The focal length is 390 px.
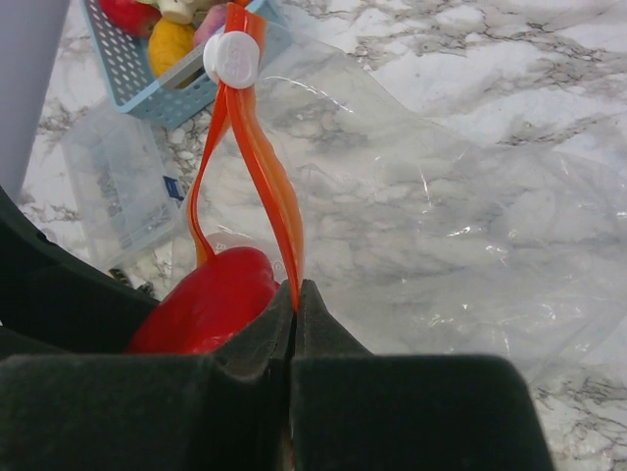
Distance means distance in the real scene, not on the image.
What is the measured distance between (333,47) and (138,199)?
28.5 centimetres

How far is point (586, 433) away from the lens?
299 mm

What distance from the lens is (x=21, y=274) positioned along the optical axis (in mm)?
164

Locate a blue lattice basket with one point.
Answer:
[137, 83]

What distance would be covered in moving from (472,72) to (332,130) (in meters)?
0.15

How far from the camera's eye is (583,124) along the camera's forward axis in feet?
1.06

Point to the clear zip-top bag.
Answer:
(421,206)

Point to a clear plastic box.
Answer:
[122, 191]

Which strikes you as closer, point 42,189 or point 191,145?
point 191,145

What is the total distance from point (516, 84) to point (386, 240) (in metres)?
0.18

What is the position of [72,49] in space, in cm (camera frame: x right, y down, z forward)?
(-38.0, -29.3, 59.2)

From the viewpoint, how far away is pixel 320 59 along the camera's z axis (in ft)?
1.39

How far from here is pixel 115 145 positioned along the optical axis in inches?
18.88

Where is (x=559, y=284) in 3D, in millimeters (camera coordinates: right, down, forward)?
(202, 38, 316)

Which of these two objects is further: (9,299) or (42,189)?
(42,189)

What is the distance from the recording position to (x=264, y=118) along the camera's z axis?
0.44 metres

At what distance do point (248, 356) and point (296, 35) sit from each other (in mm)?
444

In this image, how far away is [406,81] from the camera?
0.39 metres

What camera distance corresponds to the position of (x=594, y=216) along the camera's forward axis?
0.31 meters

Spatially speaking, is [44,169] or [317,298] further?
[44,169]
